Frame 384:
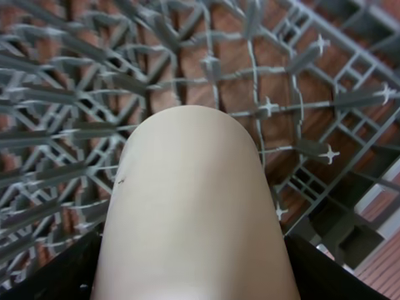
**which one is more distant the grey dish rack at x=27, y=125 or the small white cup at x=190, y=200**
The grey dish rack

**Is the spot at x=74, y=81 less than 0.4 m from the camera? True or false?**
True

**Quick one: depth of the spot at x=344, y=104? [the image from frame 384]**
~0.248 m

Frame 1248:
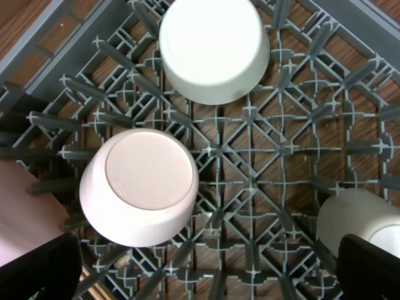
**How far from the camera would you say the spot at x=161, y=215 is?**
~0.237 m

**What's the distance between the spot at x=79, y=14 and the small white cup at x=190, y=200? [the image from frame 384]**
~0.281 m

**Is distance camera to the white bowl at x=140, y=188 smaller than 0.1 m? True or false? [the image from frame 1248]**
False

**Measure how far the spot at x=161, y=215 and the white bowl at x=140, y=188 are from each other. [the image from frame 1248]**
~0.030 m

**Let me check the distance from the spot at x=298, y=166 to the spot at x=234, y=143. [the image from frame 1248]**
~0.082 m

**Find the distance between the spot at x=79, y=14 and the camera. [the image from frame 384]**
~0.274 m

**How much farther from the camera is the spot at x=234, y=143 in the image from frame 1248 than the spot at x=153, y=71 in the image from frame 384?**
0.059 m

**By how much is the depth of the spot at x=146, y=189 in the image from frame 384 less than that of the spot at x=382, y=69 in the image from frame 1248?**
0.215 m

